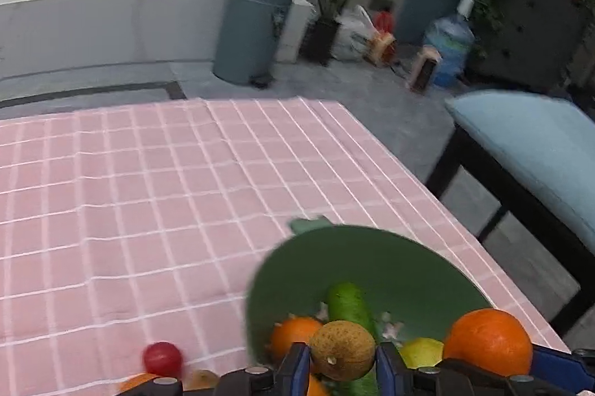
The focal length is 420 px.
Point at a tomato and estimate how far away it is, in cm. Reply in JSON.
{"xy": [162, 359], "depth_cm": 26.4}
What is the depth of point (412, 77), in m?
2.028
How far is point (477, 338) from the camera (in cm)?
17.0
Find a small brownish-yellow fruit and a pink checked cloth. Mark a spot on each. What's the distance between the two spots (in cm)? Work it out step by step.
Small brownish-yellow fruit: pixel (340, 346), depth ≈ 16.0 cm
Pink checked cloth: pixel (61, 244), depth ≈ 31.7 cm
Offset across the image ≈ 25.9 cm
Depth offset = 31.7 - 16.0 = 15.7 cm
Total distance = sqrt(offset across the image^2 + depth offset^2) = sqrt(25.9^2 + 15.7^2) = 30.3 cm
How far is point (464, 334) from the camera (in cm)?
17.5
